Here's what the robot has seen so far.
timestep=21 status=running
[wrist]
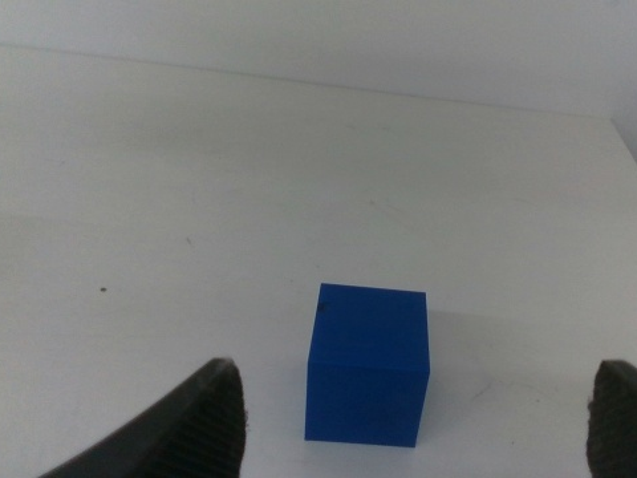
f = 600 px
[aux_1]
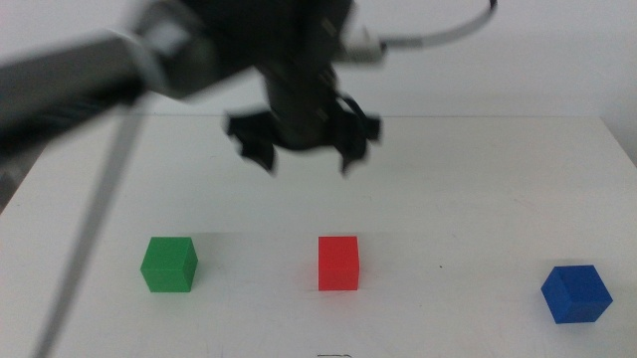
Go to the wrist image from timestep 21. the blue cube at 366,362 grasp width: 48 millimetres
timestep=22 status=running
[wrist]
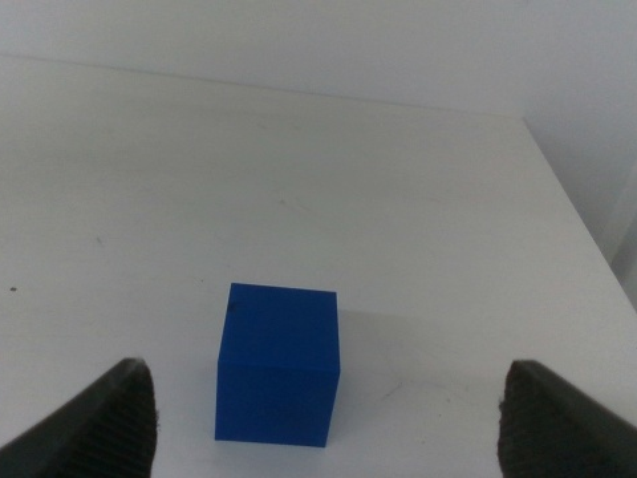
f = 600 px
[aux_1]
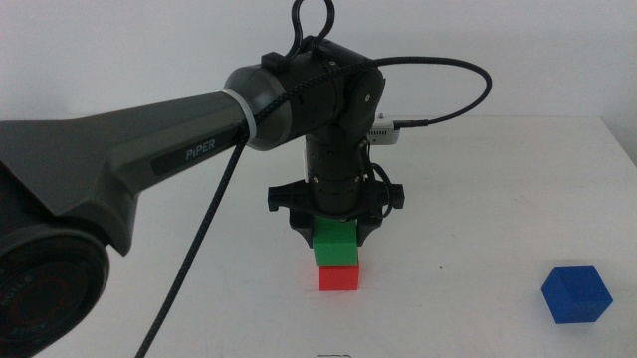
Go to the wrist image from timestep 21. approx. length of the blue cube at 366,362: 69 millimetres
